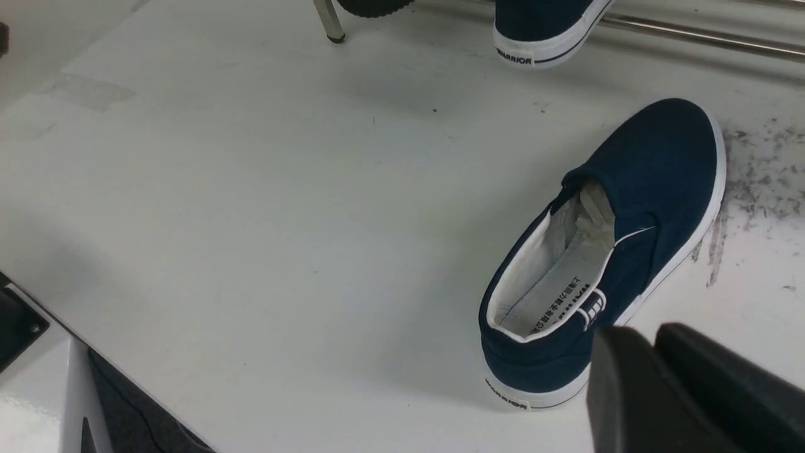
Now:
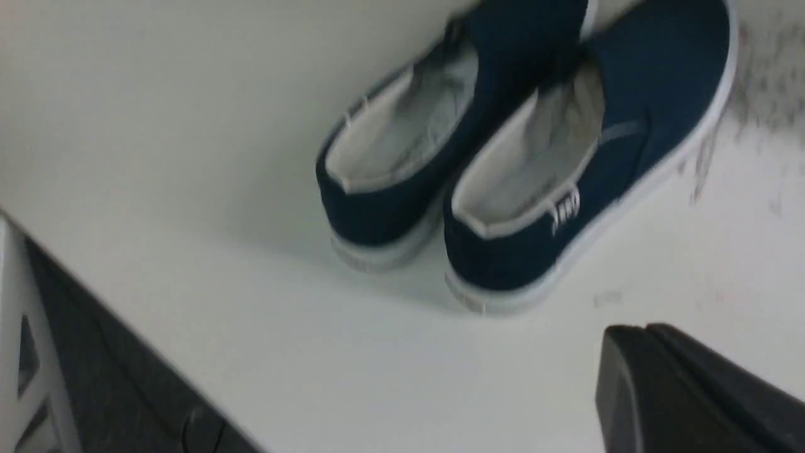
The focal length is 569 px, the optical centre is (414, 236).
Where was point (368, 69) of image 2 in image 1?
[398, 190]
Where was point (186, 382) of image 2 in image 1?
out of view
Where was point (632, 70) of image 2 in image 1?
[635, 179]
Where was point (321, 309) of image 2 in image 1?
[373, 418]
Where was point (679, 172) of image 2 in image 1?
[694, 261]
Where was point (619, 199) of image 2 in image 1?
[641, 292]
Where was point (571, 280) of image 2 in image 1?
hidden
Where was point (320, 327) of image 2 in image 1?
[374, 436]
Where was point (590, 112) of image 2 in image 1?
[602, 218]
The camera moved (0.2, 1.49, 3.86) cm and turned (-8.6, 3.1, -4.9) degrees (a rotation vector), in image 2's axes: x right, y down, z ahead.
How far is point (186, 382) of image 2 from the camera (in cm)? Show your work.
Same point in image 1: out of view, so can't triangulate
Estimated depth ≈ 37.2 cm
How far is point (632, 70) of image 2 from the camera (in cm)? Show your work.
Same point in image 1: (635, 179)
Lens distortion: small
Corrected for the turn = (635, 179) rotated by (8.6, -3.1, 4.9) degrees = (613, 111)
Shift in y = 111 − 70 = 41 px
Pixels from centre = 111 − 236 = -125 px
Depth = (focal length × move down − pixels from centre × move ahead) ÷ shift = (569 × 1.49 − (-125) × 3.86) ÷ 41 = (847.81 − (-482.5)) ÷ 41 = 1330.31 ÷ 41 = 32.4 cm
